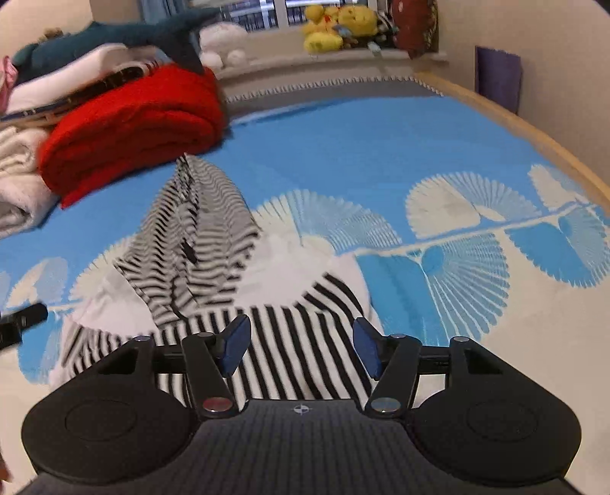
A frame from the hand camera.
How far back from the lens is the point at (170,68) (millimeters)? 618
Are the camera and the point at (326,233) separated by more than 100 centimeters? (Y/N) N
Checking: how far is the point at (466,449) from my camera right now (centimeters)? 3.9
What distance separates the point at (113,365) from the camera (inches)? 2.7
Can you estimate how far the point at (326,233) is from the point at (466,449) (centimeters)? 36.8
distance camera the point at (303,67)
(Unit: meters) 0.931
